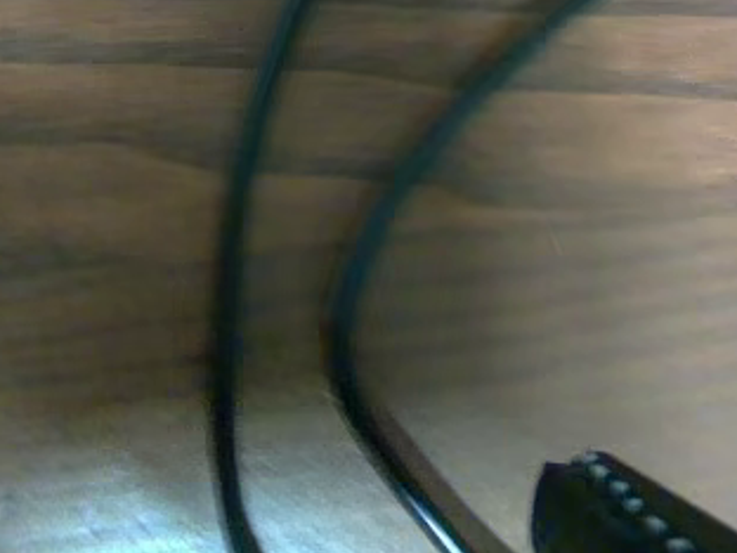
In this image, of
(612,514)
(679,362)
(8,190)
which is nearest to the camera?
(612,514)

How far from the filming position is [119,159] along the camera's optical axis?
121 millimetres

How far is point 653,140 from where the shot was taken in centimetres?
14.4

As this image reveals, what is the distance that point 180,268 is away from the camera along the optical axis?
0.12 m

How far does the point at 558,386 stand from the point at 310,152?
5.9 cm

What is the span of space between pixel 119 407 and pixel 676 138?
0.354ft

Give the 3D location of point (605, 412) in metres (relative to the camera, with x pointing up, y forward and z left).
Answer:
(-0.023, 0.143, -0.040)

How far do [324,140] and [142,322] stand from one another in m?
0.04

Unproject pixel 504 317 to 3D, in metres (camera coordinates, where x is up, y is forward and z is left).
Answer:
(-0.007, 0.138, -0.023)

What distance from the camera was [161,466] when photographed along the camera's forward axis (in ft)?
0.41

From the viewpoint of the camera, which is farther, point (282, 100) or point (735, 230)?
point (735, 230)

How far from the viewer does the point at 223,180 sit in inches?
4.93

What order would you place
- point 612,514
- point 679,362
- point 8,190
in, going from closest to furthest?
point 612,514 → point 8,190 → point 679,362

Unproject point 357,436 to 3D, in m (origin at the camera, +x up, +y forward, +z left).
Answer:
(-0.027, 0.132, 0.002)

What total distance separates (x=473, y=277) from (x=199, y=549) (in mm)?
65

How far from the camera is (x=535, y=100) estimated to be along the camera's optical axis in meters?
0.14

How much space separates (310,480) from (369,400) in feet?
0.05

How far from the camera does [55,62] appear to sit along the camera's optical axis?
0.12 meters

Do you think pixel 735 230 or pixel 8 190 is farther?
pixel 735 230

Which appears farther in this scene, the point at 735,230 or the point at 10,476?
the point at 735,230

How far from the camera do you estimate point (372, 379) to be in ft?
0.43

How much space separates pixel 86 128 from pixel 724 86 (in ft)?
0.37

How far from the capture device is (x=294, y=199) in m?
0.13
